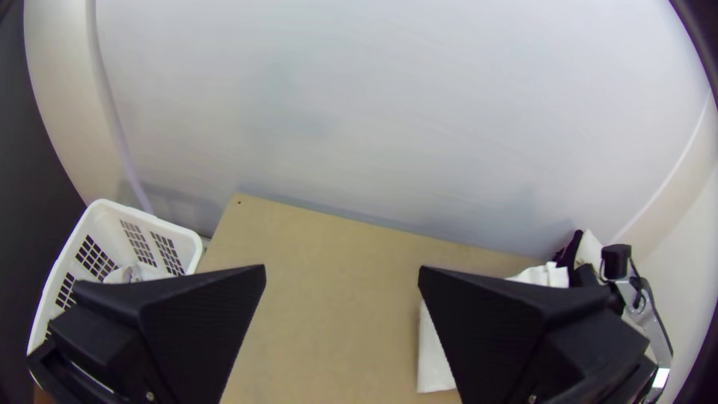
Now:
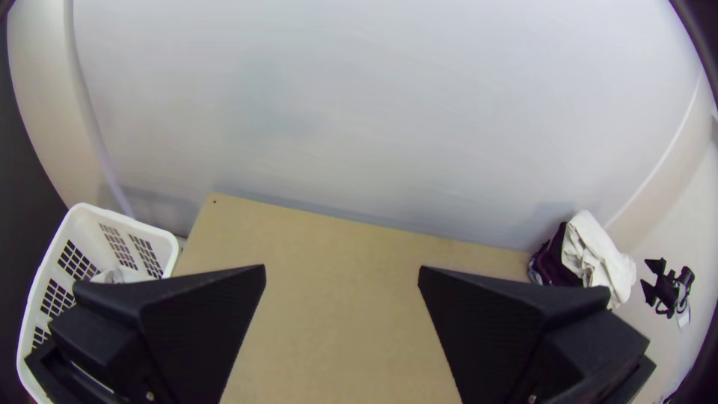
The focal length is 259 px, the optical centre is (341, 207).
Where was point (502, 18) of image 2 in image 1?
[519, 31]
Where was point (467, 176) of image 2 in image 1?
[482, 184]
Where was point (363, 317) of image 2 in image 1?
[379, 317]
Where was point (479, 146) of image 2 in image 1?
[495, 155]
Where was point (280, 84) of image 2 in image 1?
[305, 92]
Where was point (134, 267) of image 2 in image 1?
[154, 264]
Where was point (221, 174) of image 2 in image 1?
[244, 176]
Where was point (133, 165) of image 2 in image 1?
[154, 164]
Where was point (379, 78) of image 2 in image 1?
[401, 88]
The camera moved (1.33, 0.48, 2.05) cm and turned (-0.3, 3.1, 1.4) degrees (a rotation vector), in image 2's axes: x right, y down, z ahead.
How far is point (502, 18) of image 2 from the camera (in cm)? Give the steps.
Same point in image 1: (519, 31)
Lens distortion: too large to triangulate
Depth ~ 27.6 cm
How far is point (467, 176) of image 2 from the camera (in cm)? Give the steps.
Same point in image 1: (482, 184)
Lens distortion: too large to triangulate
Depth ~ 55.6 cm
